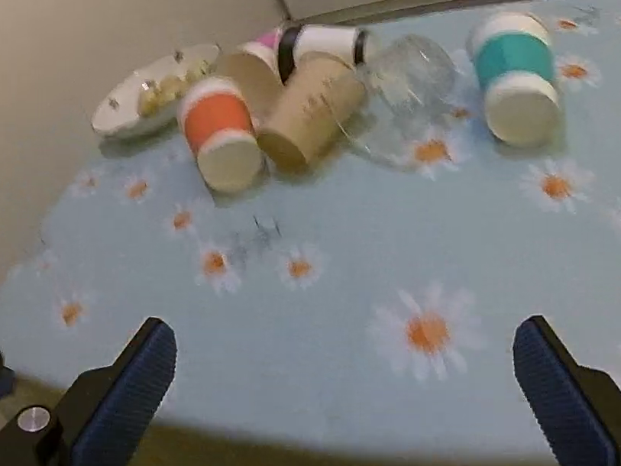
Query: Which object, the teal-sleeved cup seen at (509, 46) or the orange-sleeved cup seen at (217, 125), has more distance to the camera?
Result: It's the orange-sleeved cup.
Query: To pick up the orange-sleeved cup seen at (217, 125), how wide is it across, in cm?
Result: Approximately 5.7 cm.
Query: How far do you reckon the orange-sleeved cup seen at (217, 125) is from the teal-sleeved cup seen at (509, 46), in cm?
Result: Around 24.4 cm, point to point.
